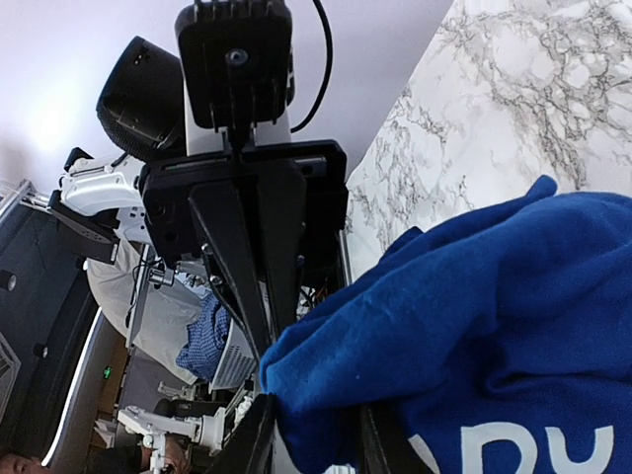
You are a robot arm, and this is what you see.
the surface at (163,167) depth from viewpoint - 6 inches
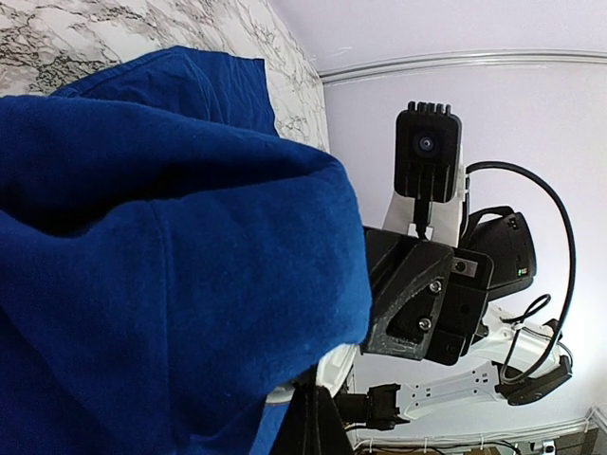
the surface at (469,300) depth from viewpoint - 7 inches
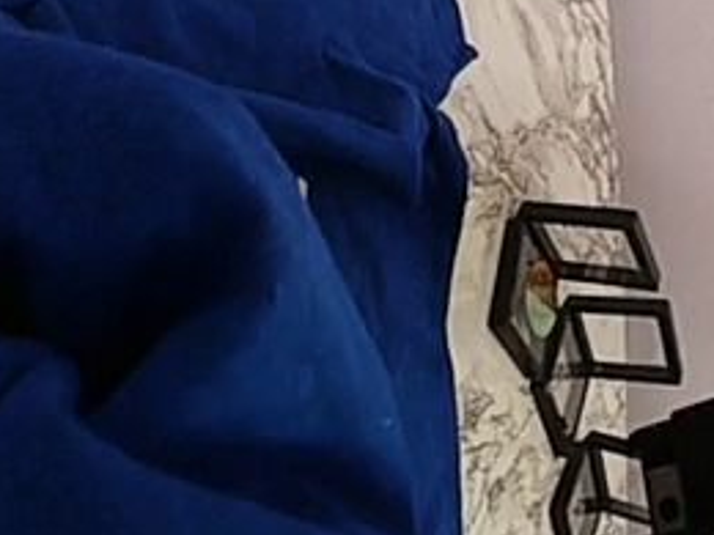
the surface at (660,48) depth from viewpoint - 30 inches
